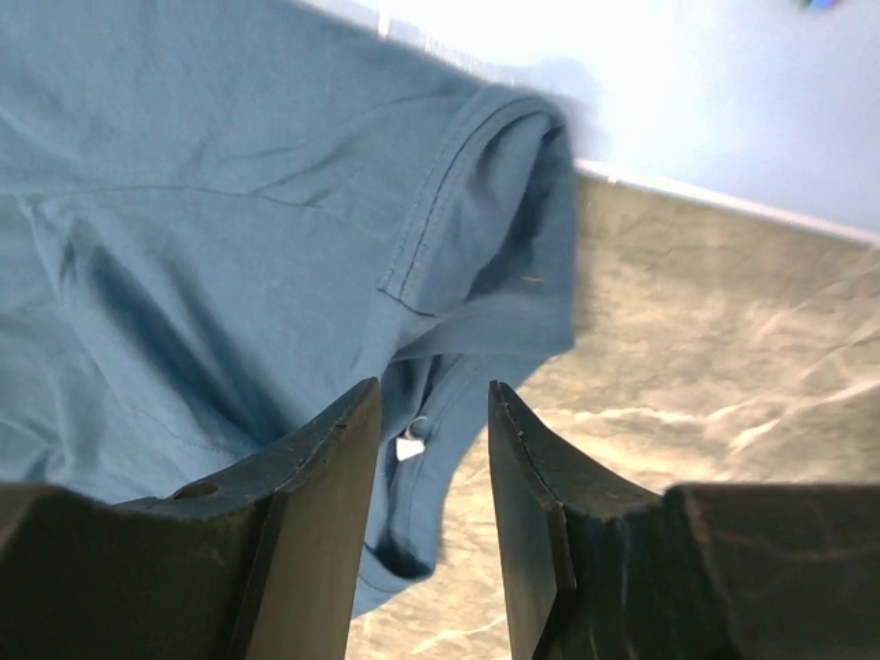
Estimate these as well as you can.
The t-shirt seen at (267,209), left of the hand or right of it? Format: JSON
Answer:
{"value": "left"}
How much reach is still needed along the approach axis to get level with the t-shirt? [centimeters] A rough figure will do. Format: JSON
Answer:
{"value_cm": 9}
